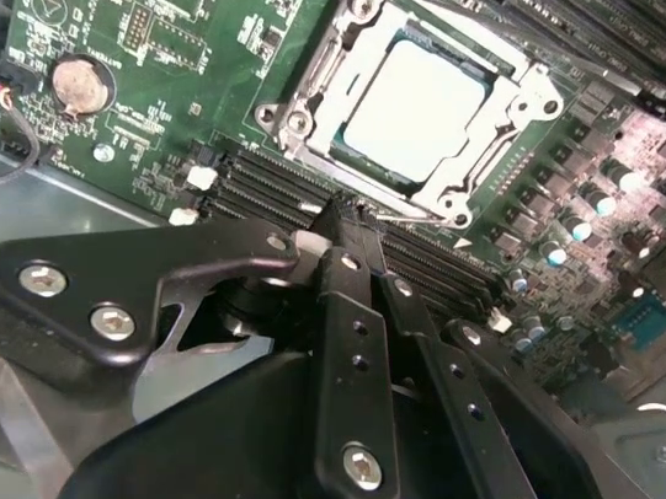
Prompt: i need the depth for the green motherboard at pixel x=168, y=37
Response: 17 cm.

Prompt: i need the depth for the surface at x=383, y=129
Response: 19 cm.

Prompt: For the log: distance between the green motherboard at pixel x=168, y=37 and the surface at x=383, y=129?
Response: 9 cm.

Prompt: If I drew a straight line from the surface at x=117, y=69 to the surface at x=283, y=482, how long would it be?
Response: 17 cm.

Prompt: camera to the surface at x=117, y=69 distance pls
Response: 18 cm.

